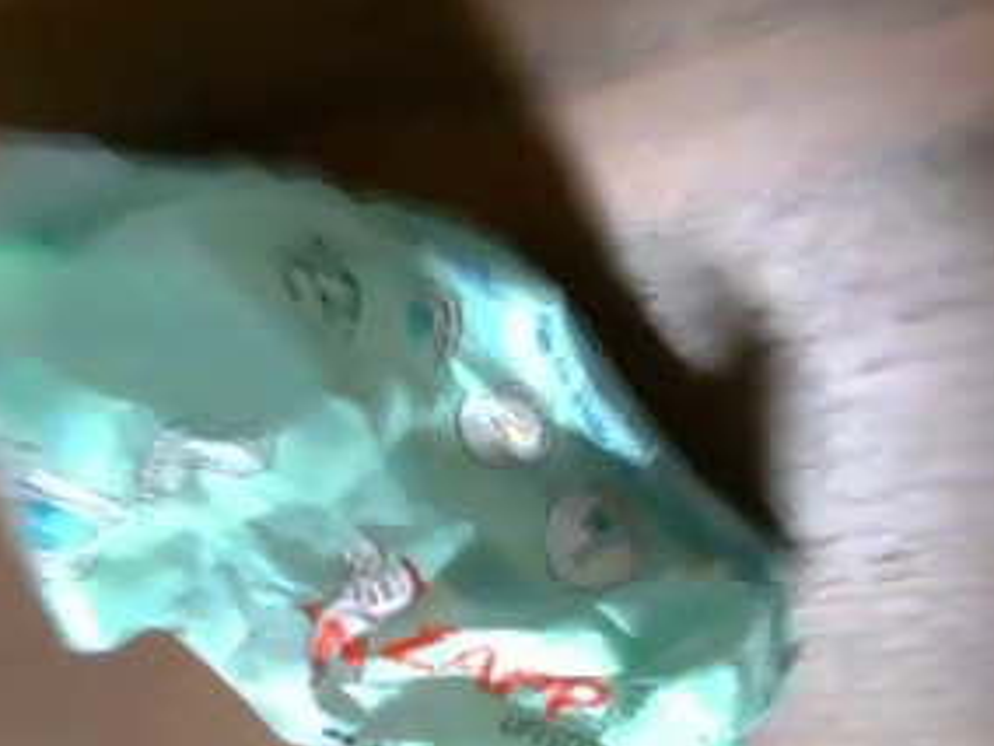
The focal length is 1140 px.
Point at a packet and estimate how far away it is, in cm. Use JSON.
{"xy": [344, 541], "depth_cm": 11.3}
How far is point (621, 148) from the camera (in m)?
0.111
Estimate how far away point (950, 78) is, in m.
0.099
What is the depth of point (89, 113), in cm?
12.1
